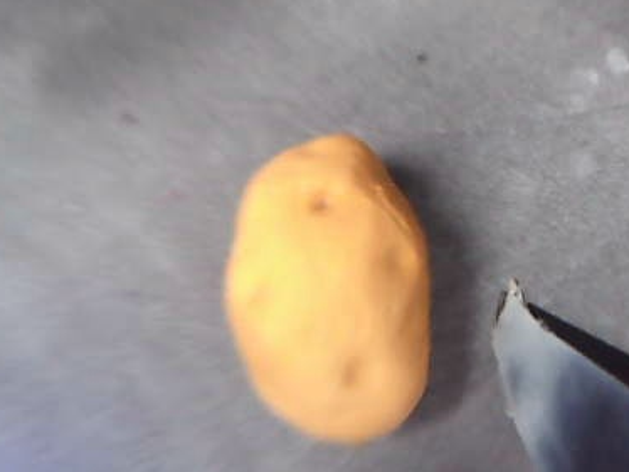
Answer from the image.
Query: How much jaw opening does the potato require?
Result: 6.2 cm
